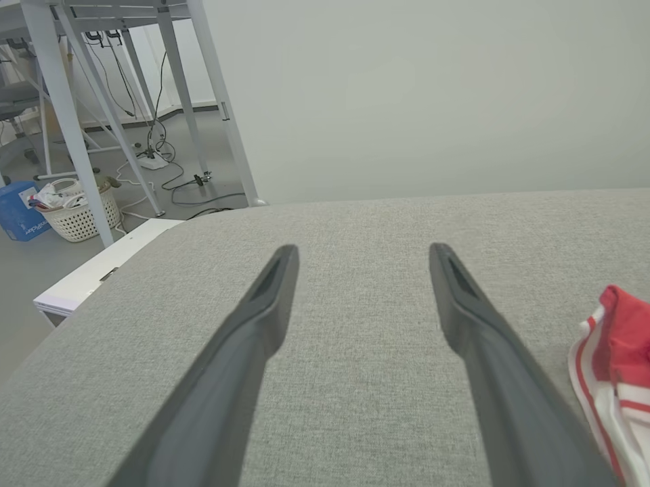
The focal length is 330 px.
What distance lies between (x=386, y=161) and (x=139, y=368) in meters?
0.522

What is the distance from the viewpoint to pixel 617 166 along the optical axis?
0.535 metres

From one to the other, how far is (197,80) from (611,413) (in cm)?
288.4

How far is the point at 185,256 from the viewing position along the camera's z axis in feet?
1.280

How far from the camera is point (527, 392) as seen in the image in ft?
0.192

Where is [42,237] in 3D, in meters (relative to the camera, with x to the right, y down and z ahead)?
(-1.167, -0.025, 1.420)

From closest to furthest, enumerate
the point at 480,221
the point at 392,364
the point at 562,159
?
the point at 392,364 < the point at 480,221 < the point at 562,159

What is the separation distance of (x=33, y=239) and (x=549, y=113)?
1.839m

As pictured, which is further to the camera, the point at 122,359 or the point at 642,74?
the point at 642,74

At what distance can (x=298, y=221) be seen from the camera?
40.9cm

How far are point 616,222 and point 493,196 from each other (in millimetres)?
128

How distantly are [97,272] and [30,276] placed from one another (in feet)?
2.213

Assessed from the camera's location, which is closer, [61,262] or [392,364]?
[392,364]

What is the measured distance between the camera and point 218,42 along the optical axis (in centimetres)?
57.4

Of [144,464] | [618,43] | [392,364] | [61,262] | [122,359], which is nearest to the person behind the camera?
[144,464]

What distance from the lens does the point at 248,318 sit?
0.076 metres

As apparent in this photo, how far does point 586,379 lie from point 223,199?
1.364m

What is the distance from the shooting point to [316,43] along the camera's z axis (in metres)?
0.537

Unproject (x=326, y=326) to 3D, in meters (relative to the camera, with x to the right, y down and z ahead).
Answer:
(0.002, 0.063, 0.256)

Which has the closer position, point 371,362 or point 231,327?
point 231,327

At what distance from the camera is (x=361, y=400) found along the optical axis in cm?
20.4

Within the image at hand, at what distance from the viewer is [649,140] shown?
498 mm

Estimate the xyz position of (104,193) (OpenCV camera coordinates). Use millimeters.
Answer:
(-818, -187, 1270)
